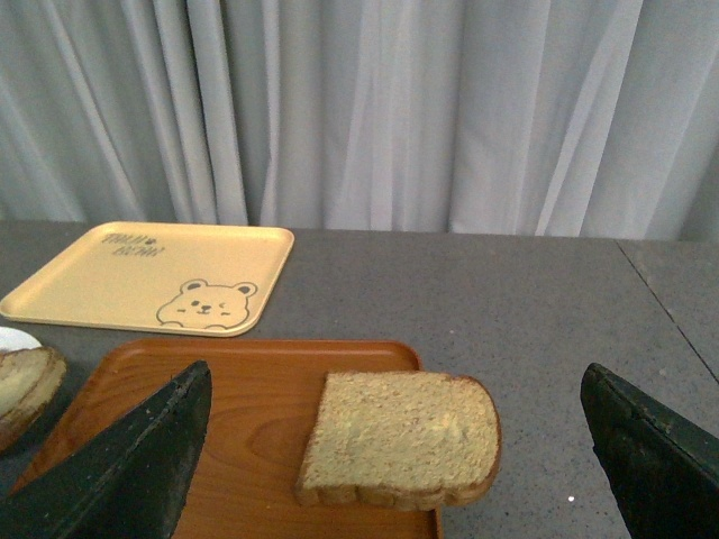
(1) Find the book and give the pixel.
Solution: No book in this image.
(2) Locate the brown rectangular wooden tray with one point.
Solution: (271,477)
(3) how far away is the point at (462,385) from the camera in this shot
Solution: 37.2 centimetres.
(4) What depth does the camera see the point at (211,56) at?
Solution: 54.1 centimetres.
